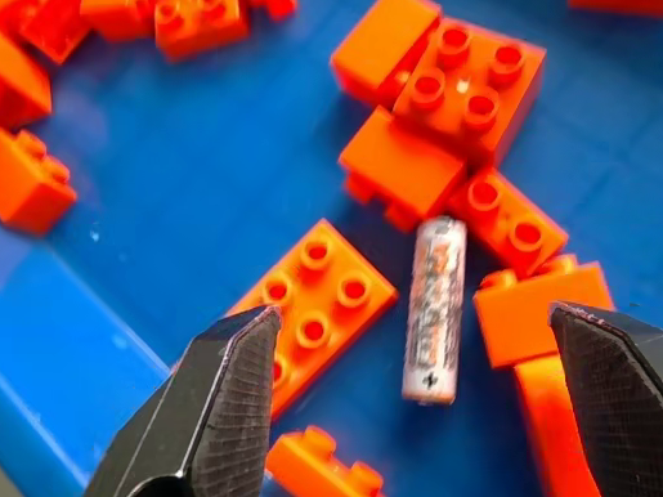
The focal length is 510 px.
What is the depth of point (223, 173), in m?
0.161
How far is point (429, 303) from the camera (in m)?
0.122
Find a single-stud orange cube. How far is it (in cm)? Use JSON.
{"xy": [328, 292], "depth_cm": 13.5}
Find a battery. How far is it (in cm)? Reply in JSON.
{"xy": [435, 304], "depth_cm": 12.2}
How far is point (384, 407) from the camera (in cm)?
13.1
